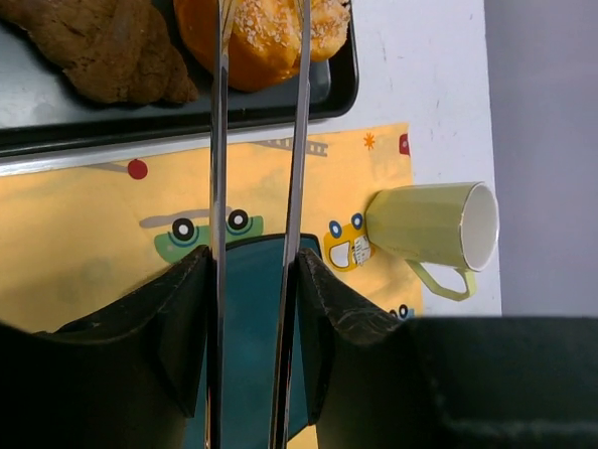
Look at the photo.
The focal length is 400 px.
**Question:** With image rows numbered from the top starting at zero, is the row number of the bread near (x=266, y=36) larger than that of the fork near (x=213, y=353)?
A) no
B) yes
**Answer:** A)

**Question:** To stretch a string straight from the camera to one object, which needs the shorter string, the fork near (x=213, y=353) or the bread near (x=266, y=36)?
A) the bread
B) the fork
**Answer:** B)

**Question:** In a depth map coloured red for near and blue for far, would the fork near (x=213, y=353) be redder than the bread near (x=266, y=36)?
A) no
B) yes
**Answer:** B)

